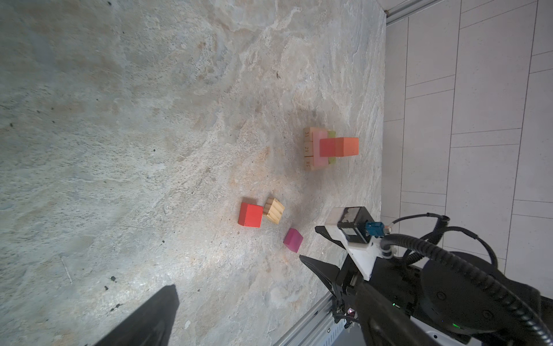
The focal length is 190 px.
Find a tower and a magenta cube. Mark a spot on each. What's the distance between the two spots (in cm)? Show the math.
Tower: at (317, 150), depth ≈ 38.2 cm
Magenta cube: at (293, 240), depth ≈ 34.8 cm
Offset in the image plane ≈ 16.5 cm
Depth offset = 38.2 - 34.8 = 3.4 cm
Total distance = √(offset in the image plane² + depth offset²) = √(16.5² + 3.4²) = 16.8 cm
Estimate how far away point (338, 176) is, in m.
0.474
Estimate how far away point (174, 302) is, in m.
0.089
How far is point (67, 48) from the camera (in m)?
0.153
